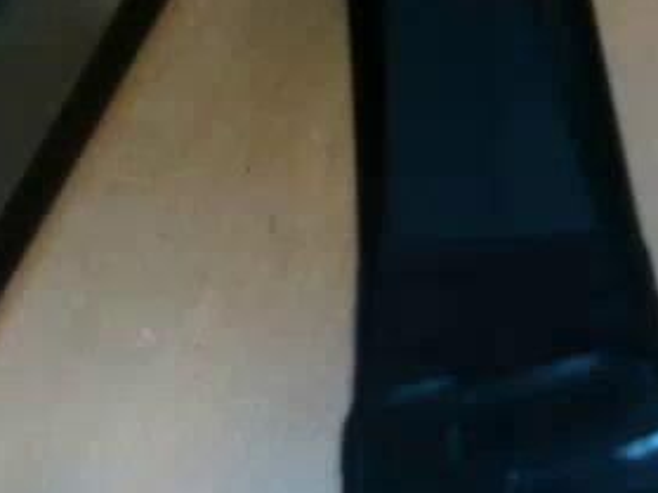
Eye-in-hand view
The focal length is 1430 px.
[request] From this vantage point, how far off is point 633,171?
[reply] ~30.5 centimetres
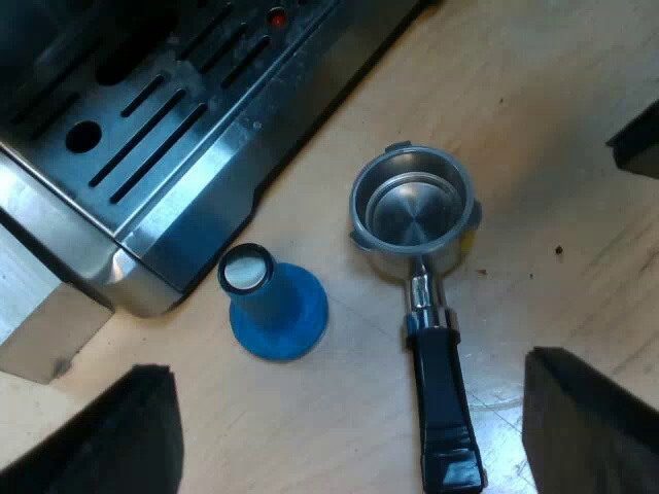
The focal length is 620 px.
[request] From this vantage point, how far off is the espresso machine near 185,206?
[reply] ~30.1 centimetres
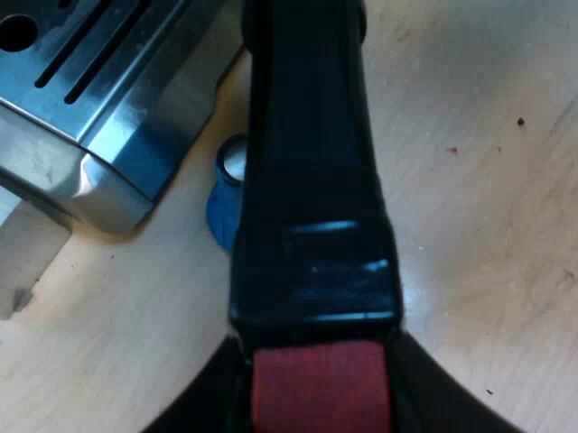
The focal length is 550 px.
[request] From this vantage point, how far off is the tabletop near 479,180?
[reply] ~28.1 centimetres
